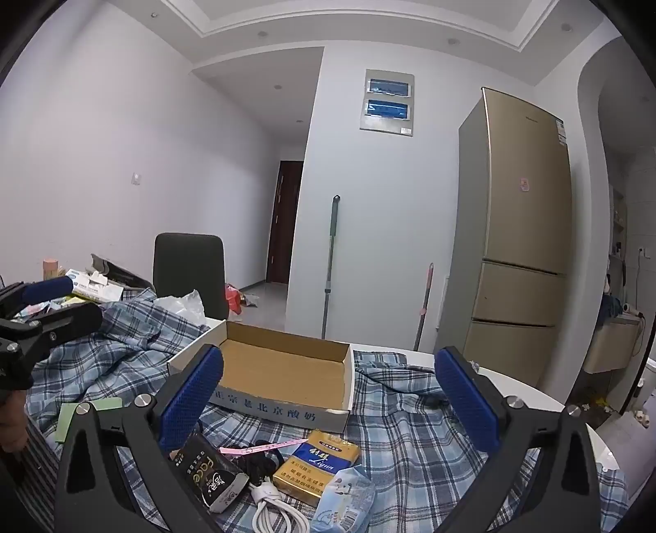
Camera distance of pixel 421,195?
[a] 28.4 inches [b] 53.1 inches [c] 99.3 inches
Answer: [b] 53.1 inches
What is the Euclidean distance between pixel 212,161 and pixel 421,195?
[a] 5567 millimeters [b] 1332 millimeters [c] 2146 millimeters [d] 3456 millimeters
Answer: [c] 2146 millimeters
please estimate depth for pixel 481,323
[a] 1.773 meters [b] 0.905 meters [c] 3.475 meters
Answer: [b] 0.905 meters
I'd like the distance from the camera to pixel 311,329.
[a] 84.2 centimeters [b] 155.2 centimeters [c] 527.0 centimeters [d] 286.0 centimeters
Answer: [b] 155.2 centimeters
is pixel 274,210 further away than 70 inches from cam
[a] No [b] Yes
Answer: [b] Yes
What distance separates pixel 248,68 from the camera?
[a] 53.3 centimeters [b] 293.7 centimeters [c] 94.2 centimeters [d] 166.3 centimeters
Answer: [d] 166.3 centimeters
